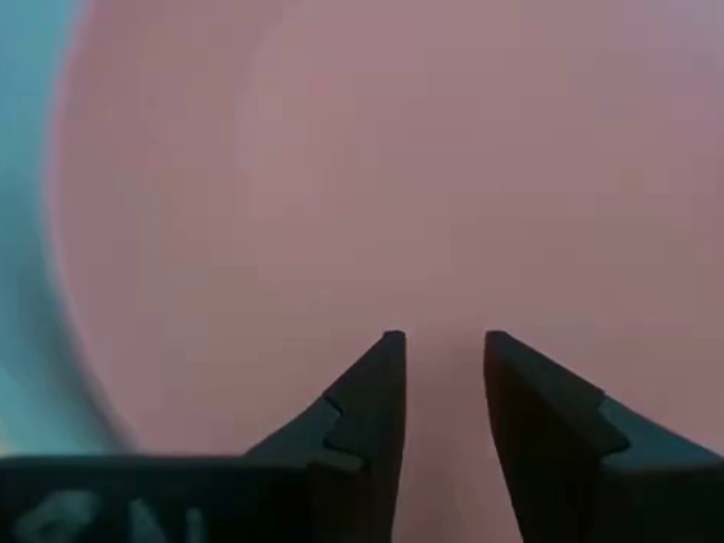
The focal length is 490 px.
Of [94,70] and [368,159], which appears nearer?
[368,159]

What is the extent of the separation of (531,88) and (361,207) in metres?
0.059

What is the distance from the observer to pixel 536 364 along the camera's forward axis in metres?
0.085

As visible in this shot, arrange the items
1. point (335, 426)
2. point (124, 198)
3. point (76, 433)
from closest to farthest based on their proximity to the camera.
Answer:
point (335, 426), point (76, 433), point (124, 198)

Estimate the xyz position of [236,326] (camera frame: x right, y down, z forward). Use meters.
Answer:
(-0.032, 0.014, 0.130)

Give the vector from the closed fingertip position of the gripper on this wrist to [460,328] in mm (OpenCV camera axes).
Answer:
(6, -4, 14)

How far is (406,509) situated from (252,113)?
112 millimetres

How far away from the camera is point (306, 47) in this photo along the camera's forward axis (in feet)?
0.469

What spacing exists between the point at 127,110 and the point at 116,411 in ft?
0.281

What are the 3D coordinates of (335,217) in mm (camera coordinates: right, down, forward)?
(-7, -14, 132)

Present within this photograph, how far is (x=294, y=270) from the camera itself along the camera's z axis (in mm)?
131

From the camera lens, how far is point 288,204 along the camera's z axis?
13.5 cm

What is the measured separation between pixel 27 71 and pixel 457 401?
0.161 metres

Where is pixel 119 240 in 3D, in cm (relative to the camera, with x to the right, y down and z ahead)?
(-6.6, -0.9, 14.0)

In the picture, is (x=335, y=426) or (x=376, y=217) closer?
(x=335, y=426)

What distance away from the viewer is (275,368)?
126mm

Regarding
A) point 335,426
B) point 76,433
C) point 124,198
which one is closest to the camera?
point 335,426

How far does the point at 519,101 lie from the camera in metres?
0.134

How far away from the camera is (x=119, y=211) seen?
0.466ft

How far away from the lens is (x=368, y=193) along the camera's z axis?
5.18 inches

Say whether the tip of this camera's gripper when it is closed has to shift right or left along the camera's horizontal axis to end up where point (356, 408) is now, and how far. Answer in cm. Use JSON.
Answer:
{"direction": "left", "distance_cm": 2.0}

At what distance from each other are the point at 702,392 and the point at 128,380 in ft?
0.472

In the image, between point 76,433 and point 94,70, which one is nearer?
point 76,433

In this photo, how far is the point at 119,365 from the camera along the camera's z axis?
132mm

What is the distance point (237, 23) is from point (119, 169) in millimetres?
56

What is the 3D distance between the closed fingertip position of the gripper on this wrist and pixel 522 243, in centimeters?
3.7

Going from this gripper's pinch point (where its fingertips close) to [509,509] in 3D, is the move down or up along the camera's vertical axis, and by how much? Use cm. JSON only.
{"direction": "down", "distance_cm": 3.7}
